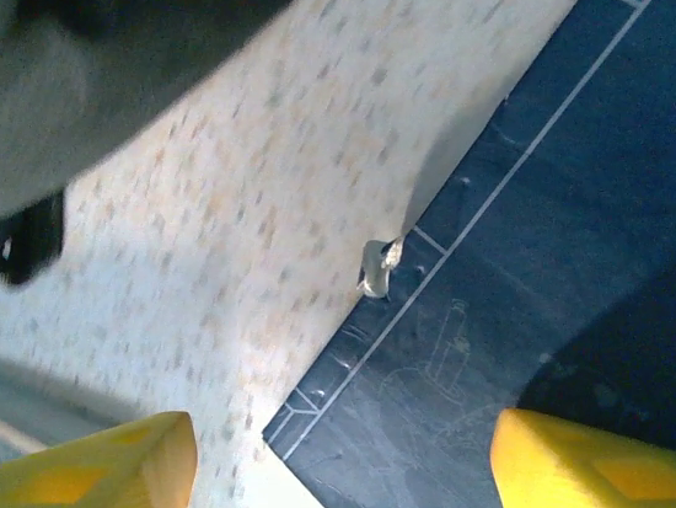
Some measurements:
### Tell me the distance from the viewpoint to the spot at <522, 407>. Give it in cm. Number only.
9.6

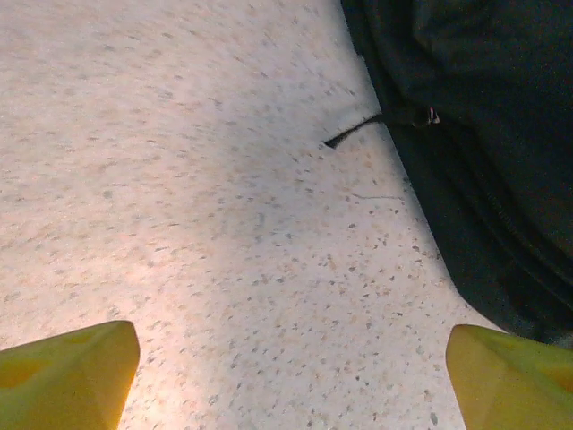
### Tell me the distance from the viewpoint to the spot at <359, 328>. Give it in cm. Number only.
18.9

